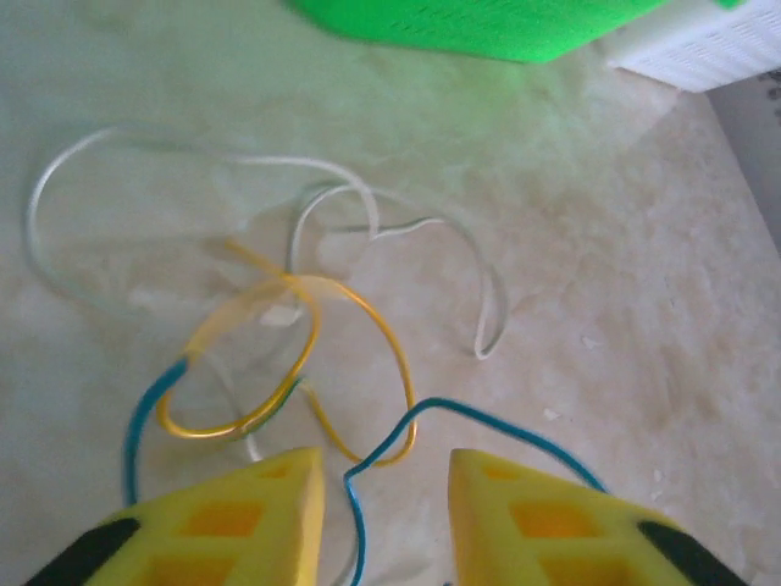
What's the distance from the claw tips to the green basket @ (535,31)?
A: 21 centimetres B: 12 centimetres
A

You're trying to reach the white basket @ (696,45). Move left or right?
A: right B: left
A

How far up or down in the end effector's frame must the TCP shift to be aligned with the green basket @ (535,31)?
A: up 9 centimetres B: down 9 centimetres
A

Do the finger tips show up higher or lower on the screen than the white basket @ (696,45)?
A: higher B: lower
B

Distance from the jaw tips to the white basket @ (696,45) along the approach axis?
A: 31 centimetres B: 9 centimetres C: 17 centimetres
A

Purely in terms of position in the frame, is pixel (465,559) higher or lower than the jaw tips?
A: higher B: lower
B

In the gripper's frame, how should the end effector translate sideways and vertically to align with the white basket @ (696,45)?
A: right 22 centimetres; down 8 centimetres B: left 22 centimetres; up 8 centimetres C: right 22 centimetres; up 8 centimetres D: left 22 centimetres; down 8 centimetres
C

